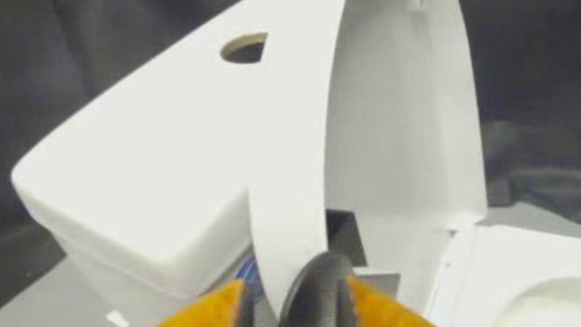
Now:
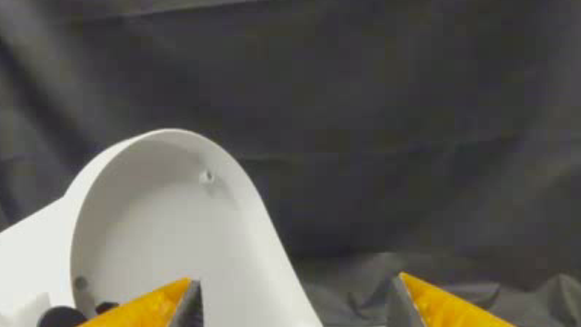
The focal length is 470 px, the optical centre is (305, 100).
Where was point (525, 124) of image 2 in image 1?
out of view
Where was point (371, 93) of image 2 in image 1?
out of view
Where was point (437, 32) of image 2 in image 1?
out of view
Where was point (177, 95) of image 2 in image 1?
out of view
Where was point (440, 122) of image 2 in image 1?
out of view
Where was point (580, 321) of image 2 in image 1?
out of view
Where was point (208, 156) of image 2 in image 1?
out of view
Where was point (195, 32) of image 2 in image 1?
out of view
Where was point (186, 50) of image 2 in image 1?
out of view
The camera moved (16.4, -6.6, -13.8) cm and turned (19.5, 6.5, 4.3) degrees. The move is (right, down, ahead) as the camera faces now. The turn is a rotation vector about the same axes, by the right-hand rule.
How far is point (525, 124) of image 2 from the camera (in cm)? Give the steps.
Match in image 1: out of view, so can't triangulate
Depth ≈ 90.5 cm
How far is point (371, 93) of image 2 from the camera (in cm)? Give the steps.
Match in image 1: out of view, so can't triangulate
Depth ≈ 94.5 cm
